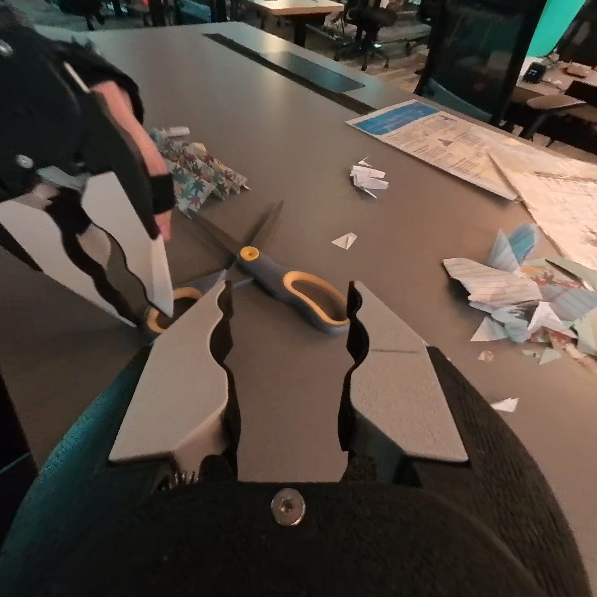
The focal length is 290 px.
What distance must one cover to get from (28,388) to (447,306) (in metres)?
0.324

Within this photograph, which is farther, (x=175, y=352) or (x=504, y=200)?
(x=504, y=200)

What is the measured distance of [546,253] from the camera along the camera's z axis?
1.070ft

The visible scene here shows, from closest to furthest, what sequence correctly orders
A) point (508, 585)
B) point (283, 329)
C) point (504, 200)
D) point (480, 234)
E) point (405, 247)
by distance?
point (508, 585) → point (283, 329) → point (405, 247) → point (480, 234) → point (504, 200)

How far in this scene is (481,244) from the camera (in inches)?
12.79

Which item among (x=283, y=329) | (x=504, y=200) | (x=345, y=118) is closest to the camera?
(x=283, y=329)

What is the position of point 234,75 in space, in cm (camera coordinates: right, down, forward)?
(-12.8, -43.6, 57.7)

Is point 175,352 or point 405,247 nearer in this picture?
point 175,352

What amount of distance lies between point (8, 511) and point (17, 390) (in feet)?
0.278

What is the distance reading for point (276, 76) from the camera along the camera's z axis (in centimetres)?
59.7

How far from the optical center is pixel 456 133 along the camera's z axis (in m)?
0.505

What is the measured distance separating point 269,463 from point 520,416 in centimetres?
17.9

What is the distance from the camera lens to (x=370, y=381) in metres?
0.079

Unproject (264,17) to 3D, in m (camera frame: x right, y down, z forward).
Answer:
(-0.517, -4.224, 4.474)

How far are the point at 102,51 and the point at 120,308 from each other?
2.261ft

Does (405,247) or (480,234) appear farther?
(480,234)

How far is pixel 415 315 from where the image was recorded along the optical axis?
0.828 feet

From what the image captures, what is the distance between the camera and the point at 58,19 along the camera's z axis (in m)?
3.563

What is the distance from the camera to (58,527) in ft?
0.158

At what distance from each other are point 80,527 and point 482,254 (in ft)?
1.202

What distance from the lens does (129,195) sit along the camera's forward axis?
0.158 m

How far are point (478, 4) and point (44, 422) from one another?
1521 mm

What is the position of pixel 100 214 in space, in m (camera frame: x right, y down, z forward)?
(-0.111, -0.047, 0.159)
